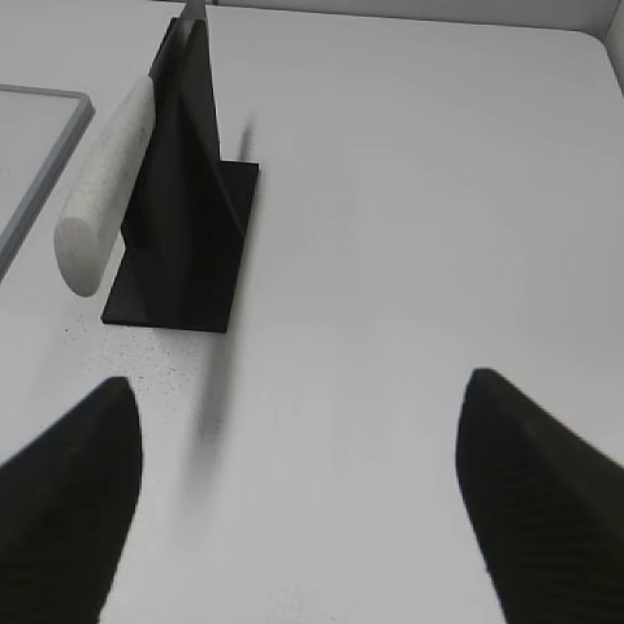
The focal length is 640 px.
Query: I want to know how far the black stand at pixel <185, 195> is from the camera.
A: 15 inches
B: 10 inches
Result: A
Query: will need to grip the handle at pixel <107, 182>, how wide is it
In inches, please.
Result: 1 inch
